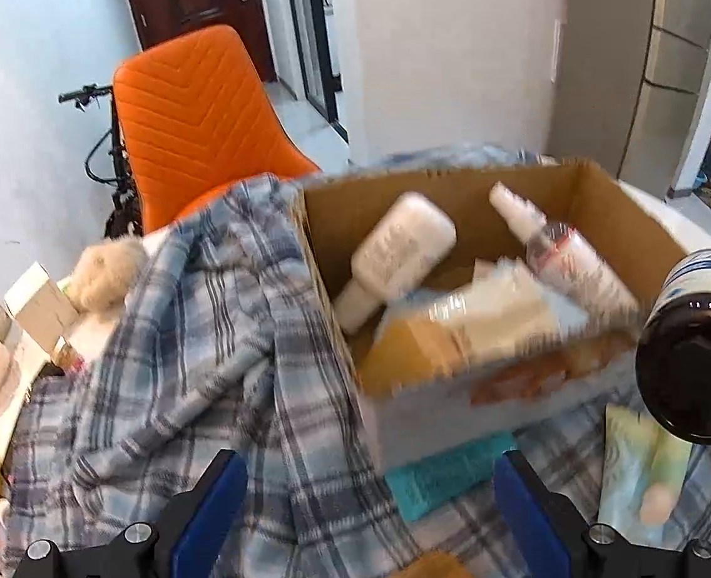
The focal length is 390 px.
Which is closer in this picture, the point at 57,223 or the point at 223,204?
the point at 223,204

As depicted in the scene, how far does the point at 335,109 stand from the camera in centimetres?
241.0

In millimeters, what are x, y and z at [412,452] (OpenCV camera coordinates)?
(26, 76, 167)

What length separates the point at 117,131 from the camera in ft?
3.833

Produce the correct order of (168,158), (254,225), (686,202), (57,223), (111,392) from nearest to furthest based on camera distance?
1. (111,392)
2. (254,225)
3. (168,158)
4. (57,223)
5. (686,202)

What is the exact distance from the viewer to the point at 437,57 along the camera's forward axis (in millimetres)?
1326

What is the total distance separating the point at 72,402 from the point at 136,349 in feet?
0.233

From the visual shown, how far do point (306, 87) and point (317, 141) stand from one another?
0.924 metres

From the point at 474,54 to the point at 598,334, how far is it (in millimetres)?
1620

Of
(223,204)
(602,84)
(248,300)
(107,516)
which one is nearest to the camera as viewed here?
(107,516)

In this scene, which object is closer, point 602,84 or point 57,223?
point 57,223

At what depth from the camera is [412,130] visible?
5.064ft

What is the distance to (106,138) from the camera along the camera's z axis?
1.245 metres

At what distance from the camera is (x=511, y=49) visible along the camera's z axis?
1342mm

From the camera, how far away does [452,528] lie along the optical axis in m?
0.164

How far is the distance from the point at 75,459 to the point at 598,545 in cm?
26.4

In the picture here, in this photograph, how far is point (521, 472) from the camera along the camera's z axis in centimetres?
9.0

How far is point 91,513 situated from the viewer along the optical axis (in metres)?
0.158

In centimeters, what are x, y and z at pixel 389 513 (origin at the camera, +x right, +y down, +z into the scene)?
(1.7, 11.6, 17.5)

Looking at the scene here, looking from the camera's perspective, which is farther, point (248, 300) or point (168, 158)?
point (168, 158)

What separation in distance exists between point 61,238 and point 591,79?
2208mm

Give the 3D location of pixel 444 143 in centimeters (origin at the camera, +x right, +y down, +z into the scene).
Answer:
(38.6, -66.8, 162.0)

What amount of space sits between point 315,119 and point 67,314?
2.596m
